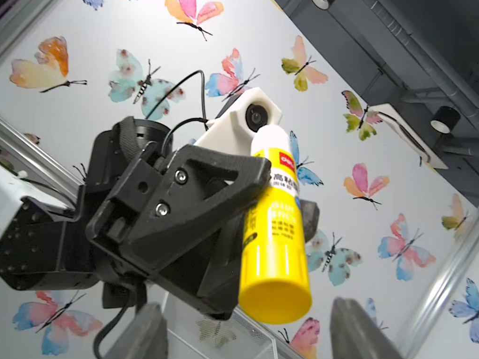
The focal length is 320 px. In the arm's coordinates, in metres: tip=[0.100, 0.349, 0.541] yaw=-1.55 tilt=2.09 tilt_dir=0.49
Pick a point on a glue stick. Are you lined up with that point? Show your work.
Glue stick: at (275, 242)
Where the gripper would land if lowered straight down: (244, 321)
Offset right in the picture ≈ -0.004 m
Offset up in the picture ≈ 0.012 m
Picture right, in the arm's axes = (cos(yaw), sin(yaw)) = (cos(-1.55), sin(-1.55)) = (0.021, -1.000)
Picture up, in the arm's axes = (-sin(yaw), cos(yaw)) = (1.000, 0.021)
Move = offset right × picture right + offset up × picture up = -0.004 × (0.021, -1.000) + 0.012 × (1.000, 0.021) = (0.012, 0.004) m
Target = tip + move = (0.100, 0.349) + (0.012, 0.004) = (0.112, 0.353) m
Length of the move = √(0.012² + 0.004²) = 0.013 m
Lined up (within 0.02 m)? 0.013 < 0.02, so yes
